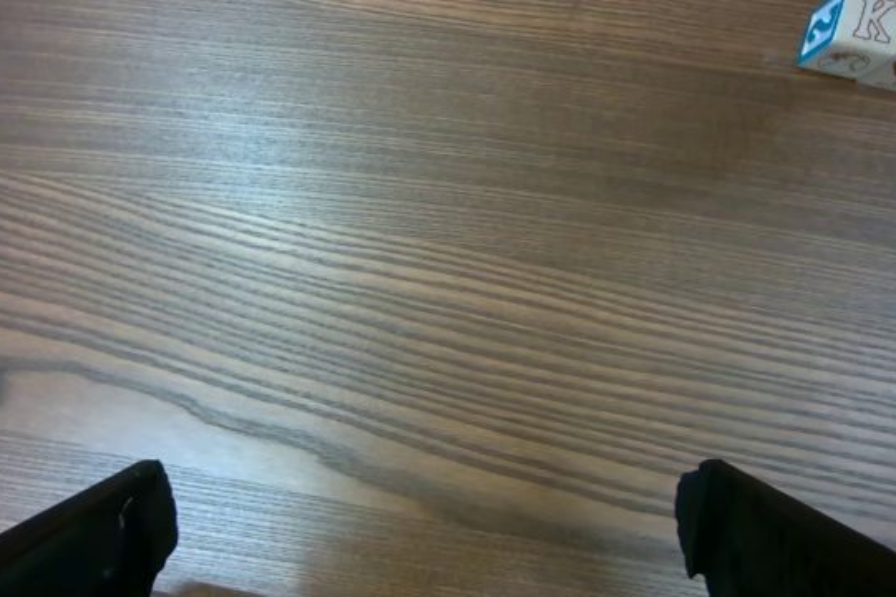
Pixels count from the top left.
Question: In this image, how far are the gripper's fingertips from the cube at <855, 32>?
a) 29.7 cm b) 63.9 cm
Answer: a

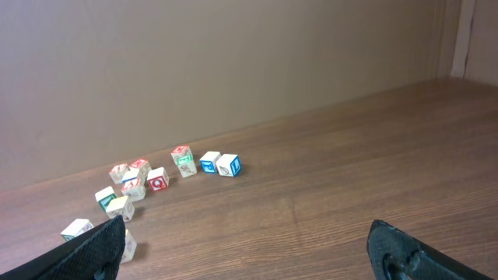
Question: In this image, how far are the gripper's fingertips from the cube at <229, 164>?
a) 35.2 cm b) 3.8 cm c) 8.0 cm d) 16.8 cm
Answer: a

